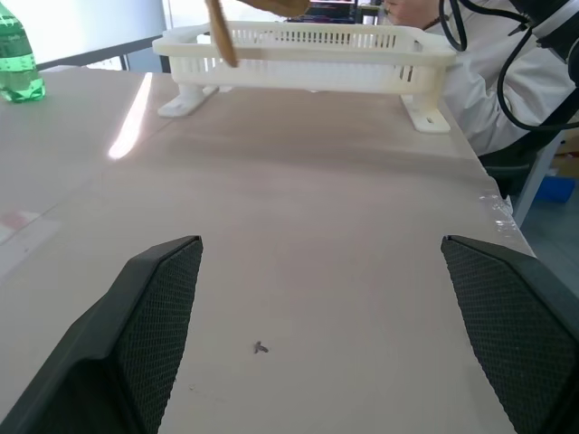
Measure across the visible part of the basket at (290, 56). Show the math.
Physical size ≈ 35.0 cm
Endpoints: (165, 34), (441, 84)
Size in pixels = √((441 - 165)² + (84 - 34)²) = 280 px
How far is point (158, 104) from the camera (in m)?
0.541
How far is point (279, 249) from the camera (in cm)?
25.3
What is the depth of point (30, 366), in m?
0.179
